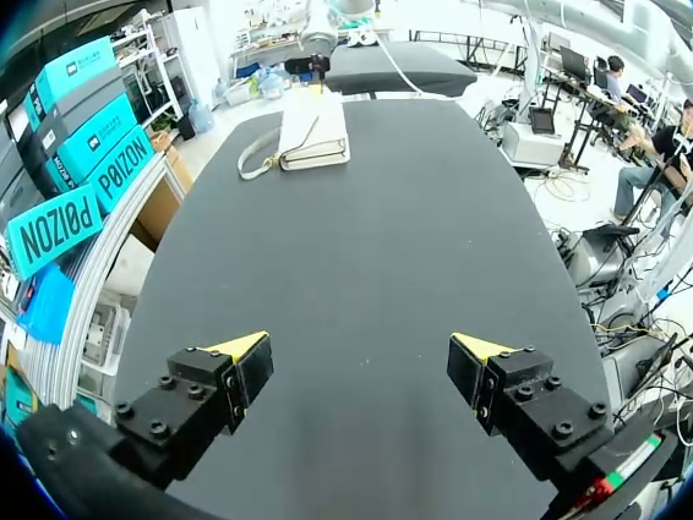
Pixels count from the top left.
<question>For this image, determine the depth of point 196,113. In metres, please.</question>
<answer>2.529 m</answer>
<question>How far does point 489,47 lie from the point of view of this shot? In metres, please.</question>
<answer>2.876 m</answer>
<question>If you stretched a string from point 196,113 straight to point 255,366, how long would it be? In metres, please.</question>
<answer>3.636 m</answer>
